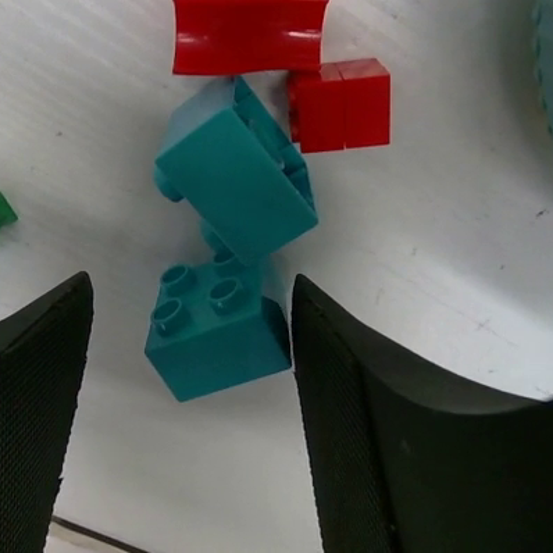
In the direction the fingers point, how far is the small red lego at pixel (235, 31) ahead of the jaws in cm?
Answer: 2.1 centimetres.
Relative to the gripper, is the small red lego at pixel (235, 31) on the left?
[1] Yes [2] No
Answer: [2] No
